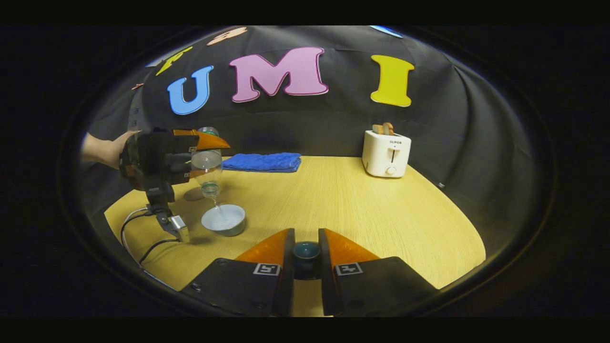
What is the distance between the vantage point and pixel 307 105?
52.0 centimetres

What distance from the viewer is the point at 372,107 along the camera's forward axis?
0.490m

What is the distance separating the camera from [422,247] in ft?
0.587

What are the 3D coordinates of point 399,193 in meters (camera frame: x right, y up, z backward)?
(0.254, -0.056, -0.359)

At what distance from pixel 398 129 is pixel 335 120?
268 millimetres

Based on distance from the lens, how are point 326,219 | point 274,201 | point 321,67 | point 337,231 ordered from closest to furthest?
point 337,231 < point 326,219 < point 274,201 < point 321,67

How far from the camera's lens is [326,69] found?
42.0 cm

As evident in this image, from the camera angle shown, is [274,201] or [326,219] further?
[274,201]

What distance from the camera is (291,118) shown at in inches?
22.03

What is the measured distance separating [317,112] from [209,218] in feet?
1.718

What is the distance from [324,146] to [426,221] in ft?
1.630

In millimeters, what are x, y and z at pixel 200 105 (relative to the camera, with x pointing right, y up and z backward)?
(-493, 375, -517)

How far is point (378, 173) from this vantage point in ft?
1.460

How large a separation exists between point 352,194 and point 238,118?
55.7 centimetres

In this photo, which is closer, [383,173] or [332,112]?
[383,173]

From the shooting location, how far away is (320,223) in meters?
0.278

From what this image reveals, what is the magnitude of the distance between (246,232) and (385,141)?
0.429 metres

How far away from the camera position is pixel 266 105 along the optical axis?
1.737ft

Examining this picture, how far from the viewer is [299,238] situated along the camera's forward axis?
0.791ft

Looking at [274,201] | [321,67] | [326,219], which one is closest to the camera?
[326,219]

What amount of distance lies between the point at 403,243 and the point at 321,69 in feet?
2.028

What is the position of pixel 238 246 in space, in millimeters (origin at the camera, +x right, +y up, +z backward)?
(-114, -136, -216)
